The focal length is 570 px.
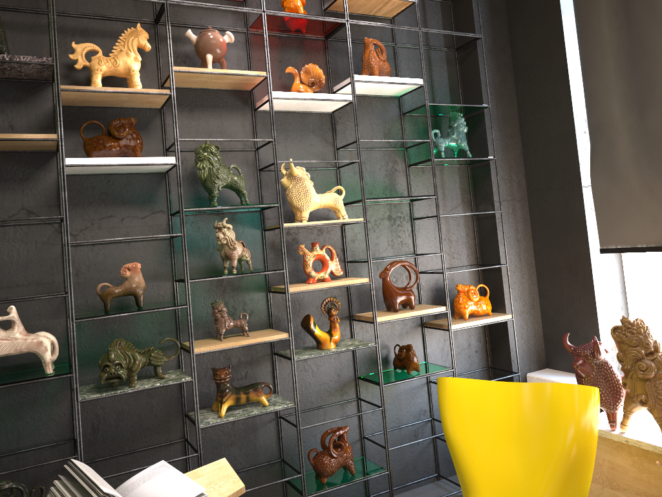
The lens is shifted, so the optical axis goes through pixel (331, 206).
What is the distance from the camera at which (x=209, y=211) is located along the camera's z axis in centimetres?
296

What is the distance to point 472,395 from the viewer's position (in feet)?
7.78

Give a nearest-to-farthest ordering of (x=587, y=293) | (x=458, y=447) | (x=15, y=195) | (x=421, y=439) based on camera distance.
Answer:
1. (x=458, y=447)
2. (x=15, y=195)
3. (x=421, y=439)
4. (x=587, y=293)

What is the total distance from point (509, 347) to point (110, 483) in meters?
2.41

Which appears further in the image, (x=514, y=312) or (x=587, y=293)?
(x=514, y=312)

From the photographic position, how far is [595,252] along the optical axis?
3.43m

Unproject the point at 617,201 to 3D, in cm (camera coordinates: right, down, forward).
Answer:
(162, -3, 323)

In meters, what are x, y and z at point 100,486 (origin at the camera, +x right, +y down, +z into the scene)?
(-0.78, 0.95, 1.94)

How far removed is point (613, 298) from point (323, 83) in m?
2.17

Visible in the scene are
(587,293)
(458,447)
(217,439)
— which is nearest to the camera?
(458,447)

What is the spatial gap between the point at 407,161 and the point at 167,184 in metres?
1.50

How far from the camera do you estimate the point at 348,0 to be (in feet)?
11.0

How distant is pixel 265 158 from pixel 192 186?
0.44 meters

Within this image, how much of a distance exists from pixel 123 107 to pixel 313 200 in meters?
1.07

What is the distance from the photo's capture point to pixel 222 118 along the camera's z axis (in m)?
3.11

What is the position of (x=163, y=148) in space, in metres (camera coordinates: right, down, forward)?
(-0.86, -0.30, 2.94)

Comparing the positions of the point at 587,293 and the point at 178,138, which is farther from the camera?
the point at 587,293

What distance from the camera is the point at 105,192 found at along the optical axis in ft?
9.20

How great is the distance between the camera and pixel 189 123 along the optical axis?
3026 mm

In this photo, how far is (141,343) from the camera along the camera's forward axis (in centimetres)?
281

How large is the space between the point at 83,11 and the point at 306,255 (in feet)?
5.48

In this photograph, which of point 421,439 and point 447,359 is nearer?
point 421,439

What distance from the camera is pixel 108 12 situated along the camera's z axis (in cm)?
290
